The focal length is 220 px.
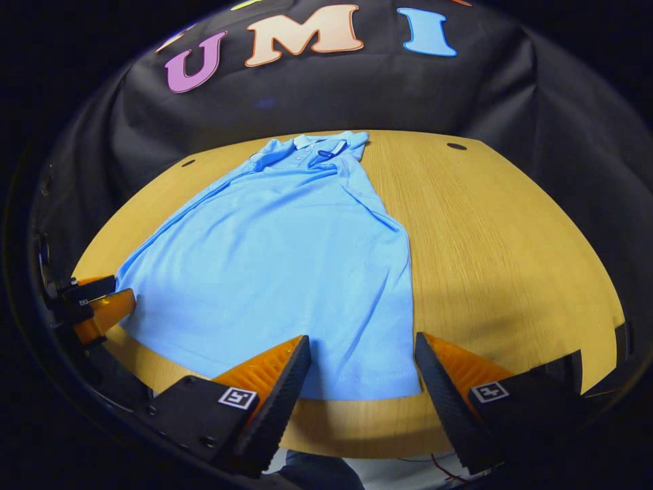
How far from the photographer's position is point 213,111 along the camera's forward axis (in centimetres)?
52.4

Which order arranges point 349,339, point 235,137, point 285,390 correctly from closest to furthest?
point 285,390 < point 349,339 < point 235,137

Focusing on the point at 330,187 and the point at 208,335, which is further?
the point at 330,187

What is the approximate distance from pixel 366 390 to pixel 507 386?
9.8 cm

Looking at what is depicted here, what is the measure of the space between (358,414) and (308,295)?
0.390 ft

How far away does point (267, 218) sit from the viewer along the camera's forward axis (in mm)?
271

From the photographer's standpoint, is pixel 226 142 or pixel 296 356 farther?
pixel 226 142

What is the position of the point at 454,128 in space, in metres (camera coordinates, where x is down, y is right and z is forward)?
(-0.451, 0.403, 0.531)

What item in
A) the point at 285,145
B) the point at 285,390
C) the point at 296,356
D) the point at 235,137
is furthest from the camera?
the point at 235,137

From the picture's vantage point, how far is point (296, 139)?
0.511 meters

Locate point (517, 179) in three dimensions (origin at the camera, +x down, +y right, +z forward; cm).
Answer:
(-16.9, 40.1, 31.1)

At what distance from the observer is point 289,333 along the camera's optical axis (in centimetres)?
16.0

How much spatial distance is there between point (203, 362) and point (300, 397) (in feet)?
0.301

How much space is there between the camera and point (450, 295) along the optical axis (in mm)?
162

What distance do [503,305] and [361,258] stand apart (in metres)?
0.149

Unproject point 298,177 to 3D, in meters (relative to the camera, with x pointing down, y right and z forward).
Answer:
(-0.126, -0.049, 0.347)

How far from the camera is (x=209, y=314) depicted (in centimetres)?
17.7

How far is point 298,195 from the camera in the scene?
11.91 inches

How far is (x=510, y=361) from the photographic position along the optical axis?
103 millimetres

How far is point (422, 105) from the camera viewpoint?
485 millimetres

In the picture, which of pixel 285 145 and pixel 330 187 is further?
pixel 285 145

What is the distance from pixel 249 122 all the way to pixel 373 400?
0.797 meters
